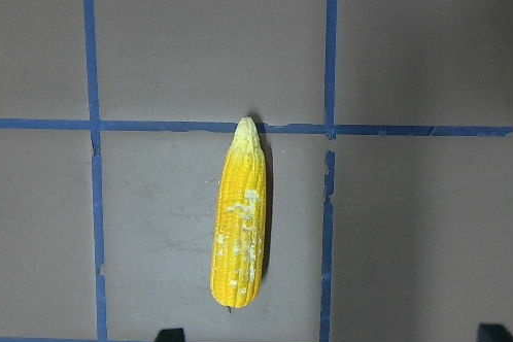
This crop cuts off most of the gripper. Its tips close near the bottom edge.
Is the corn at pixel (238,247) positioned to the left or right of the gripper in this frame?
Left.
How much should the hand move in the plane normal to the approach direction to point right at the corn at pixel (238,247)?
Left 6.4 cm / down 5.2 cm.
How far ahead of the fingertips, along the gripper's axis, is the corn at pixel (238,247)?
28.7 cm.
